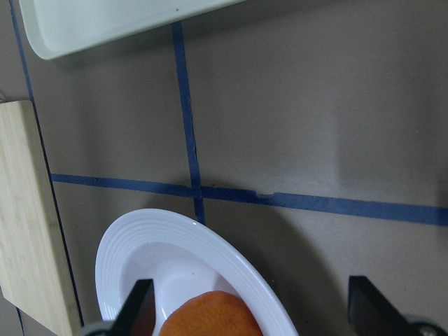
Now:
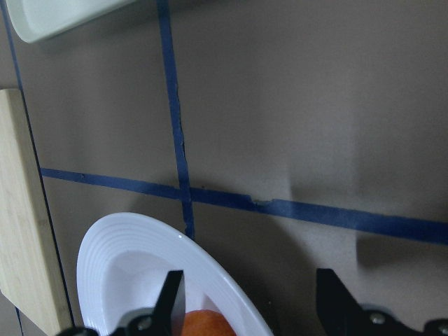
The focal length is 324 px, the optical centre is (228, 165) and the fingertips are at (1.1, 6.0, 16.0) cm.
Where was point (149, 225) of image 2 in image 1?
[168, 217]
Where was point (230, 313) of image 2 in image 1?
[243, 289]
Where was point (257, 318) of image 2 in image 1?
[270, 293]
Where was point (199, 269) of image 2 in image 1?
[214, 251]
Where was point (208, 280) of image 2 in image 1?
[223, 260]
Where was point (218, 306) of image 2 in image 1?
[231, 283]
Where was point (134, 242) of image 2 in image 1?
[153, 234]
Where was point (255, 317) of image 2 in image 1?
[268, 291]
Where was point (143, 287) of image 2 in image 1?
[157, 277]
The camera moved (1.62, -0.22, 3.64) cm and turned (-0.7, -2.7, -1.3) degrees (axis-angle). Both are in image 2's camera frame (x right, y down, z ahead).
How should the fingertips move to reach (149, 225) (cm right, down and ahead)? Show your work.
Match in image 1: (168, 217)
Lens distortion: small
Corrected for the turn = (168, 217) rotated by (0.7, 2.7, 1.3) degrees = (183, 211)
Disparity in x = 183 − 149 = 34 px
Pixels from centre = 183 − 228 = -45 px
Depth = (focal length × move right − pixels from centre × move ahead) ÷ disparity = (324 × 1.62 − (-45) × 3.64) ÷ 34 = (524.88 − (-163.8)) ÷ 34 = 688.68 ÷ 34 = 20.3 cm
Right of the camera = (x − centre x) × depth ÷ focal length = (149 − 228) × 20.3 ÷ 324 = -4.9 cm
Down from the camera = (y − centre y) × depth ÷ focal length = (225 − 165) × 20.3 ÷ 324 = 3.8 cm
Offset = (right, down, depth) − fingertips = (-4.9, 3.8, 20.3) − (1.1, 6.0, 16.0) = (-6.0, -2.2, 4.3) cm
Between the fingers? no
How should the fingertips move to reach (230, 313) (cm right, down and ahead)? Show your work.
Match in image 1: (243, 289)
Lens distortion: small
Corrected for the turn = (243, 289) rotated by (0.7, 2.7, 1.3) degrees = (255, 285)
Disparity in y = 285 − 313 = -28 px
Pixels from centre = 285 − 165 = 120 px
Depth = (focal length × move down − pixels from centre × move ahead) ÷ disparity = (324 × (-0.22) − 120 × 3.64) ÷ (-28) = (-71.28 − 436.8) ÷ (-28) = -508.08 ÷ (-28) = 18.1 cm
Right of the camera = (x − centre x) × depth ÷ focal length = (230 − 228) × 18.1 ÷ 324 = 0.1 cm
Down from the camera = (y − centre y) × depth ÷ focal length = (313 − 165) × 18.1 ÷ 324 = 8.3 cm
Offset = (right, down, depth) − fingertips = (0.1, 8.3, 18.1) − (1.1, 6.0, 16.0) = (-1.0, 2.3, 2.1) cm
Between the fingers? no
